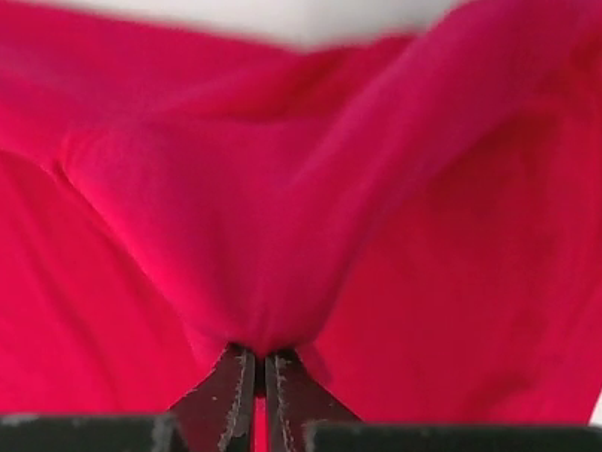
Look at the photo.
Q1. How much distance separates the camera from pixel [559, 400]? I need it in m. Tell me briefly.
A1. Measured from the camera, pixel [559, 400] is 0.29 meters away.

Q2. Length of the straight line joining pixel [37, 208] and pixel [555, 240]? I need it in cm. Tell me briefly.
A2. The 3D distance between pixel [37, 208] and pixel [555, 240] comes to 34 centimeters.

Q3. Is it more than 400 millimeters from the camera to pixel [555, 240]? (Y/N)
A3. N

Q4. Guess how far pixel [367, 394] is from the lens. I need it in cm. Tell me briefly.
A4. The range from the camera to pixel [367, 394] is 32 centimeters.

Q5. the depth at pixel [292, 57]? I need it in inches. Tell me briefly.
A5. Along the camera's viewing axis, pixel [292, 57] is 12 inches out.

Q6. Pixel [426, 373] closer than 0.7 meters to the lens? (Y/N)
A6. Y

